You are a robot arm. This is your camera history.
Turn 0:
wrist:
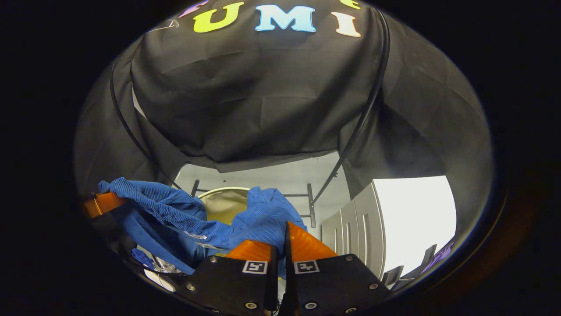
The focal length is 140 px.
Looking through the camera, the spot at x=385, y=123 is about 668 mm away.
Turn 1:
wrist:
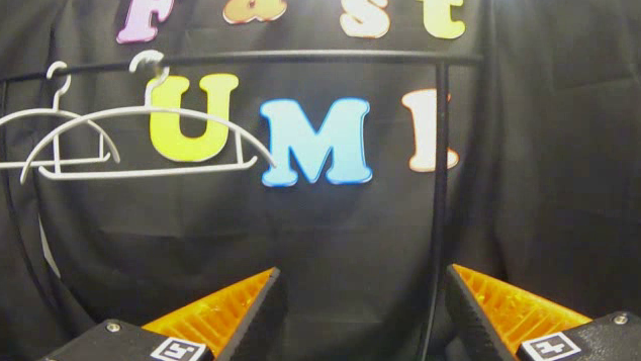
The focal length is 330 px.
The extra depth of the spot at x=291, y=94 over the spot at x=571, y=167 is 357 mm.
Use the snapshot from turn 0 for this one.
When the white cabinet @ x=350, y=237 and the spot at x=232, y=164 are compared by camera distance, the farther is the spot at x=232, y=164.
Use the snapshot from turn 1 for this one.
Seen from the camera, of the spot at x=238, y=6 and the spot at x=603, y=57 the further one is the spot at x=238, y=6.
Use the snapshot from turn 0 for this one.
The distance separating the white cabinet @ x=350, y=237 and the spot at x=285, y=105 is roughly 789 mm.
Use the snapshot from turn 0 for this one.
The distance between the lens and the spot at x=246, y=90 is 650 mm.
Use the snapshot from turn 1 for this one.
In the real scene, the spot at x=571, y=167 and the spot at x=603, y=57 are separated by 327 mm, point to point.
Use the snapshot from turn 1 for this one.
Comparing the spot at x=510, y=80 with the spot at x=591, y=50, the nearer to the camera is the spot at x=591, y=50.
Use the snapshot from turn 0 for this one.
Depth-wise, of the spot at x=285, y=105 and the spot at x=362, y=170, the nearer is the spot at x=285, y=105.
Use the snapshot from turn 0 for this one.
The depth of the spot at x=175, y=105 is 596 mm.
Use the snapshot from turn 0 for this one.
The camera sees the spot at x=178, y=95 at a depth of 557 mm.
